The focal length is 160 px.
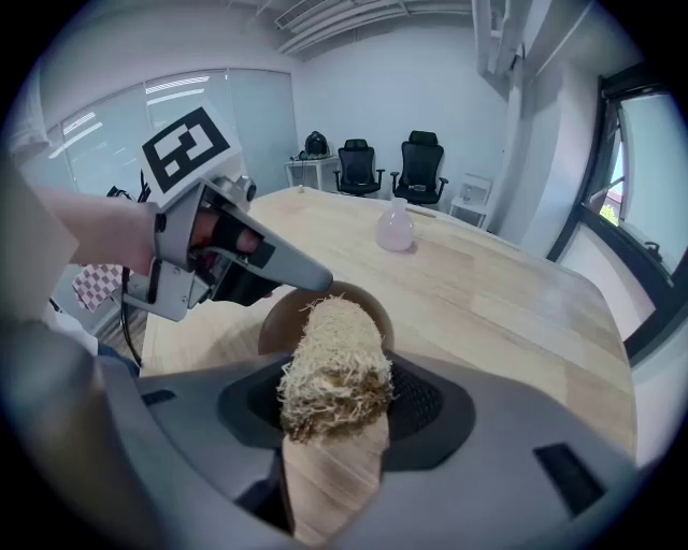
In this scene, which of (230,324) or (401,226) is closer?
(230,324)

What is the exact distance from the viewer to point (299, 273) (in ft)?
0.394

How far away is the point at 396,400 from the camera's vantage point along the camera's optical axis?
0.068 metres

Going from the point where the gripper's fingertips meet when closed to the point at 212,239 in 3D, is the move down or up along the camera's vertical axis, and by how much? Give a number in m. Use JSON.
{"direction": "up", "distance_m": 0.075}

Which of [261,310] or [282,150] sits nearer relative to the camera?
[261,310]

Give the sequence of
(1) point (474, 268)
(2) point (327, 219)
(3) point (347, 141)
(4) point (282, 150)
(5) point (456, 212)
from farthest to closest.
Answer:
(4) point (282, 150)
(3) point (347, 141)
(5) point (456, 212)
(2) point (327, 219)
(1) point (474, 268)

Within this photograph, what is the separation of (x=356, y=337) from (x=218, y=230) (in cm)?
10.8

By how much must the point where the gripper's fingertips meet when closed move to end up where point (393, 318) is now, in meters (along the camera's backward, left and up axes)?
(-0.086, -0.068, -0.005)

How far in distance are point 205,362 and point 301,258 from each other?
0.622 feet

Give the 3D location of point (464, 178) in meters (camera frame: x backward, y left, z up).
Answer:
(-1.575, -1.494, 1.159)

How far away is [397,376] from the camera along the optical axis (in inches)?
2.78

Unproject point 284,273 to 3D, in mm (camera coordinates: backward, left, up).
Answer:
(-114, 44, -1)

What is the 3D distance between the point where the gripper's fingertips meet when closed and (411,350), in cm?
10.1

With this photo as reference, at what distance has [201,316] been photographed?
7.99 inches

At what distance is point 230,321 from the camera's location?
19.8 cm

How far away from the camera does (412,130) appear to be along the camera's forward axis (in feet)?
5.331

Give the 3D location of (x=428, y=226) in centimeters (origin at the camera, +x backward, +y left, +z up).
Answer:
(-38.7, -21.8, 12.0)

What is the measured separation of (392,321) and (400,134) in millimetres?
2558

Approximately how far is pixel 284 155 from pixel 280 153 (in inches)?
3.78

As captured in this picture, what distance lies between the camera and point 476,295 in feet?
0.683

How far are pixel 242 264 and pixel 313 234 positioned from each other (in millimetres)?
286

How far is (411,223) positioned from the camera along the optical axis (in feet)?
0.942

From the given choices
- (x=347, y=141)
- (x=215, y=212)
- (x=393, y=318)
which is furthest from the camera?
(x=347, y=141)

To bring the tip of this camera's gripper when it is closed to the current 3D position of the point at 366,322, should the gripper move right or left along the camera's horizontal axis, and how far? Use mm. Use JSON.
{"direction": "right", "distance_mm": 20}

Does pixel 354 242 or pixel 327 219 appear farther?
pixel 327 219

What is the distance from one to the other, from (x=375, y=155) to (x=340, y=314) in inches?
105.56

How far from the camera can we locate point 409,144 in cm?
166.4
